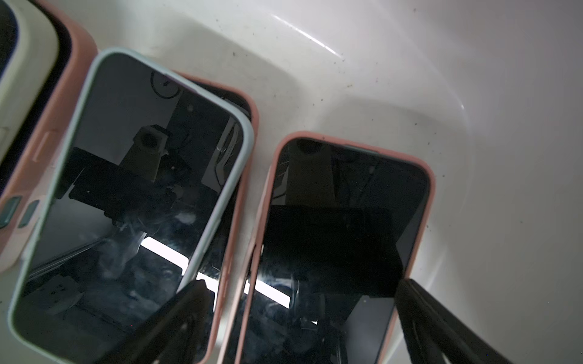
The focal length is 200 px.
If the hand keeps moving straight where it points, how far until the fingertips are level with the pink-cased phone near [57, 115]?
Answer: 0.034 meters
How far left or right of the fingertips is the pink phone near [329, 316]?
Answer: right by 0.016 meters
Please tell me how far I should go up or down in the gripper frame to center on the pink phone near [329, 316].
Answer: down by 0.015 meters
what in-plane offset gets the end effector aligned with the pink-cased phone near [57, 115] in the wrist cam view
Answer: left by 0.113 meters and up by 0.069 meters
